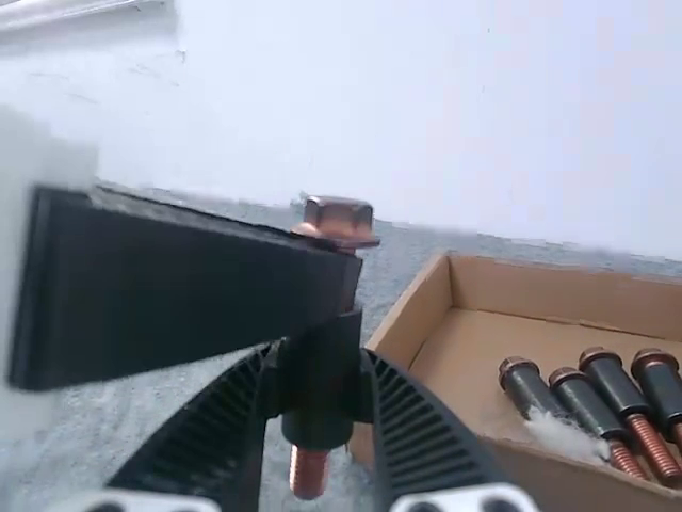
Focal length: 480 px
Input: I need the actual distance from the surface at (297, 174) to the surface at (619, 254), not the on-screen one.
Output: About 33.2 centimeters.
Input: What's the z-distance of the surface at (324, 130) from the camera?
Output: About 50.6 centimeters.
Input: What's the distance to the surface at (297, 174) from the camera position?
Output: About 54.6 centimeters.
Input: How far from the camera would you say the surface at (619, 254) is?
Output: About 39.7 centimeters.
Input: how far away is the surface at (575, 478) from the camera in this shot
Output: About 16.2 centimeters.
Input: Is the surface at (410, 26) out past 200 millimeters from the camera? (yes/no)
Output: Yes.
